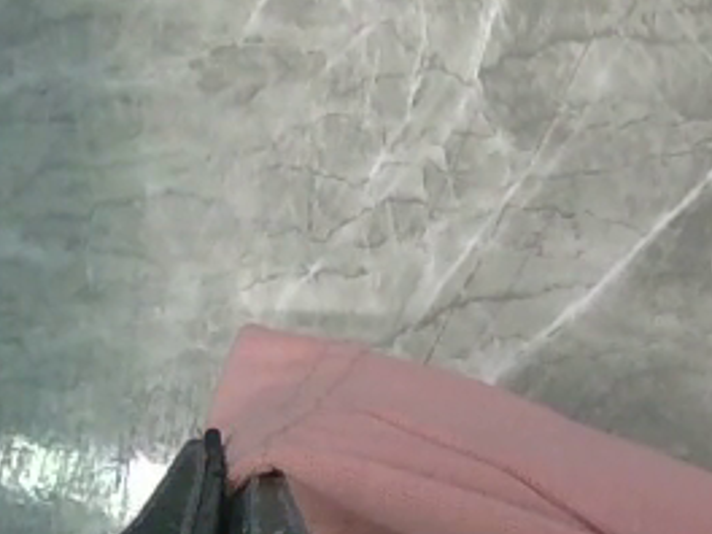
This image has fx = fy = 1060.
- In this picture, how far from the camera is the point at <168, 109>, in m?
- 0.228 meters
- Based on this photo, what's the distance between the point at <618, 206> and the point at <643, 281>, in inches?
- 0.6 inches
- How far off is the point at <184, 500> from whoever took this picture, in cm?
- 11.6 centimeters
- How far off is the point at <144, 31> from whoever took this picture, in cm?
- 23.3 centimeters
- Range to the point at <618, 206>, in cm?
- 22.1 centimeters
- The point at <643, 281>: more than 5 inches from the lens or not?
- yes
